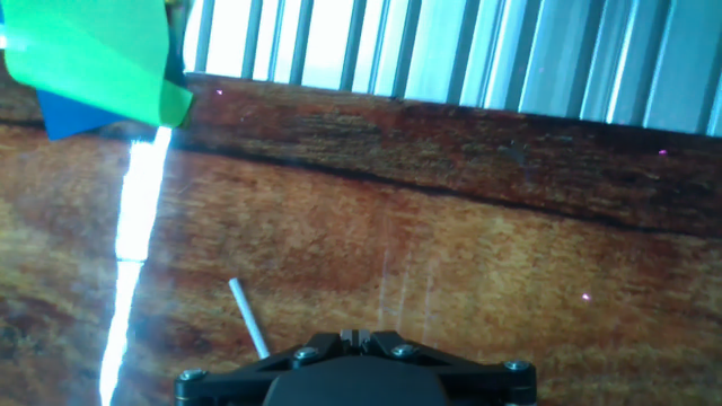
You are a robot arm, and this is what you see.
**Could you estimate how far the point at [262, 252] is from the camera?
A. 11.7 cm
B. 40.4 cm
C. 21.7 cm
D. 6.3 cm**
B

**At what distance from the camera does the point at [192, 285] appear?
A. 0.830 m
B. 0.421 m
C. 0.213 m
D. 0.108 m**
B

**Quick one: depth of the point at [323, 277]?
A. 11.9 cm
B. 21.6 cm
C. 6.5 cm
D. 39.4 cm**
D

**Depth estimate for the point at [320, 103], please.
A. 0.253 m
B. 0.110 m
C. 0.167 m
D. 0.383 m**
D

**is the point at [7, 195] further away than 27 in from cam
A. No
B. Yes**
A

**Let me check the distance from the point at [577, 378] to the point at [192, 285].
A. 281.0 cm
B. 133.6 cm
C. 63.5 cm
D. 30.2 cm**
D

